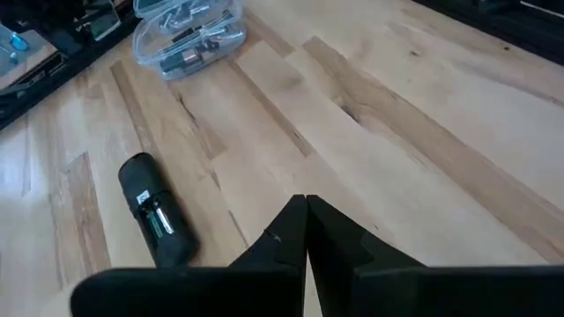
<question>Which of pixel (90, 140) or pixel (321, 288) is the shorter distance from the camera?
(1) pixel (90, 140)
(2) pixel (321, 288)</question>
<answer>(2) pixel (321, 288)</answer>
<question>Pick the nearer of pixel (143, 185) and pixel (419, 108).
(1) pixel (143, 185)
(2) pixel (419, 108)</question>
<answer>(2) pixel (419, 108)</answer>
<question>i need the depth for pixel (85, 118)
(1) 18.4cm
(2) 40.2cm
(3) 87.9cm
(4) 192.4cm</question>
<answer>(2) 40.2cm</answer>
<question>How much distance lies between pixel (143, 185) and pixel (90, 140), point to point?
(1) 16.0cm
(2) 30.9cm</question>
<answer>(1) 16.0cm</answer>
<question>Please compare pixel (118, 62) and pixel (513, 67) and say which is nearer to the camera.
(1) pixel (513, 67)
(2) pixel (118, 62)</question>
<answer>(1) pixel (513, 67)</answer>
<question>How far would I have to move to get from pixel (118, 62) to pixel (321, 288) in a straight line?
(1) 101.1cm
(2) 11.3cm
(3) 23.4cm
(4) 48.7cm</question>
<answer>(4) 48.7cm</answer>
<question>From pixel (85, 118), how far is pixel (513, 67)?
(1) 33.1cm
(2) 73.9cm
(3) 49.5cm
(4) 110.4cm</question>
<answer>(3) 49.5cm</answer>
